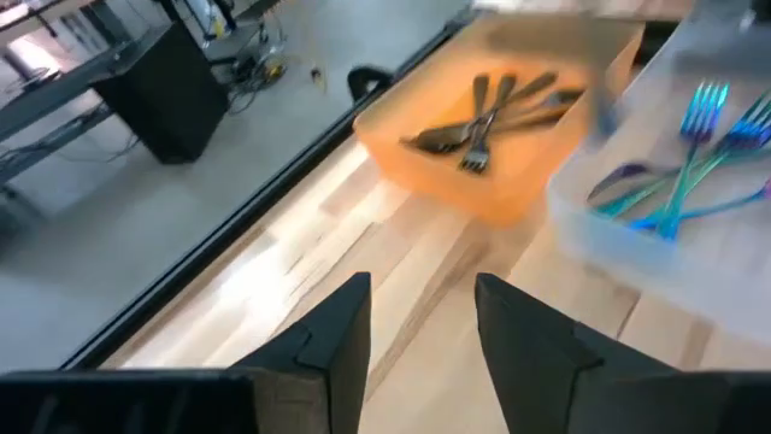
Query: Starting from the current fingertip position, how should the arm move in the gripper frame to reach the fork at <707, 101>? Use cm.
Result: right by 26.1, up by 3.8, forward by 24.9
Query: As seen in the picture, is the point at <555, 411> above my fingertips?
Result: no
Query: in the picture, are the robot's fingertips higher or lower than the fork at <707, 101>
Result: lower
